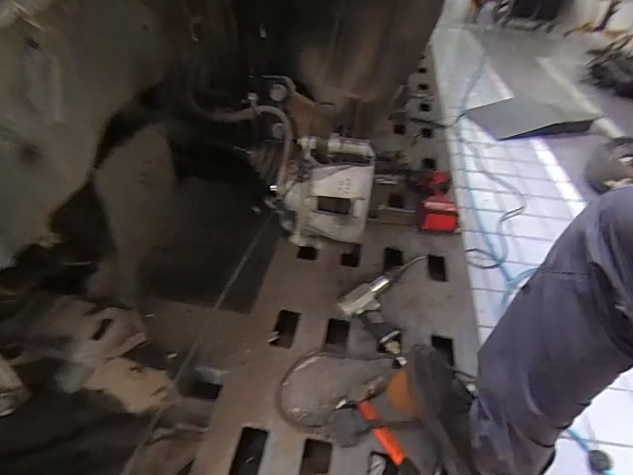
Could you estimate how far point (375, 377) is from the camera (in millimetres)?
832

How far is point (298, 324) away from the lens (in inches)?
37.95

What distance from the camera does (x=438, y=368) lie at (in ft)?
2.22

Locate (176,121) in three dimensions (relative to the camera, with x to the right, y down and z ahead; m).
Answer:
(-0.264, -0.219, 0.741)

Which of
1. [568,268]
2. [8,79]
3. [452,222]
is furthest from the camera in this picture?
[452,222]

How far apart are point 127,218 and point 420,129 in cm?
162.2

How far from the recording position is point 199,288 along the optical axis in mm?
966

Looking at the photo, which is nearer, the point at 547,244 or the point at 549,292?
the point at 549,292

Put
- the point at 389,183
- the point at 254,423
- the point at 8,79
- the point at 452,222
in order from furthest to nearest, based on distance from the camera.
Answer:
the point at 389,183
the point at 452,222
the point at 254,423
the point at 8,79

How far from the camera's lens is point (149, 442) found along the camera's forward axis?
2.377 ft

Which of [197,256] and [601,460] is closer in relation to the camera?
[197,256]

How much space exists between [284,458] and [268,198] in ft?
1.65

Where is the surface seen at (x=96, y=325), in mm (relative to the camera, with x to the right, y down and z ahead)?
(-338, 136, 604)

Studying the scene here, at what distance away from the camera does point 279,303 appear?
0.99m

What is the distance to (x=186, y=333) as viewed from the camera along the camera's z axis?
2.960 ft

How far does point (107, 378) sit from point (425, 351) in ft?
2.00

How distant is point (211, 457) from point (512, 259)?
1.92 meters

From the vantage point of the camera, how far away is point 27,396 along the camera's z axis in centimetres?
55.5

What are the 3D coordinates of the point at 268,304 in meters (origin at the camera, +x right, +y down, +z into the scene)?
(-0.120, 0.171, 0.992)

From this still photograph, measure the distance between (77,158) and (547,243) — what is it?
2495mm

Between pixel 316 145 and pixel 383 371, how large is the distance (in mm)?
533

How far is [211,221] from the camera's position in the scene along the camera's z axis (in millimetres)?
824

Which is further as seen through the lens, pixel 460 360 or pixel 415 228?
pixel 415 228
